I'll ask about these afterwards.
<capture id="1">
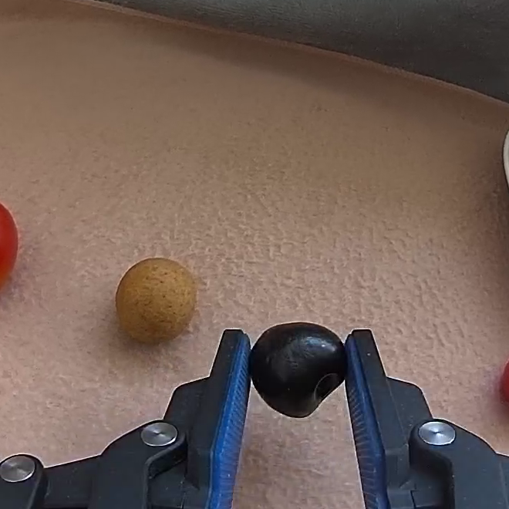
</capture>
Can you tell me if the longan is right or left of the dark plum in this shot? Left.
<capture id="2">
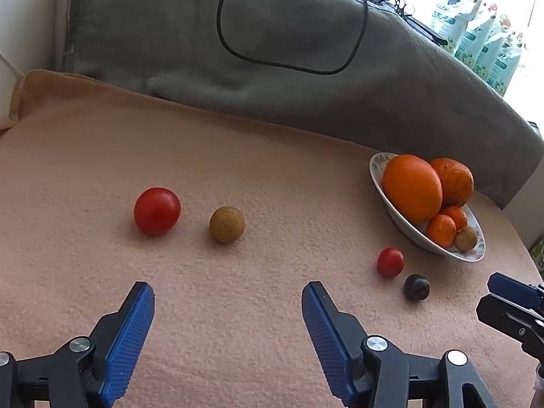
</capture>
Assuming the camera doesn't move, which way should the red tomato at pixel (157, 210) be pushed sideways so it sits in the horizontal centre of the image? Right.
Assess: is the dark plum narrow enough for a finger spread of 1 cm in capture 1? No.
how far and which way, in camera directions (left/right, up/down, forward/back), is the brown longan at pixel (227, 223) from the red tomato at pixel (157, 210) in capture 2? 4.6 cm to the right; 0.9 cm down; 1.0 cm forward.
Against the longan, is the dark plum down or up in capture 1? Down.
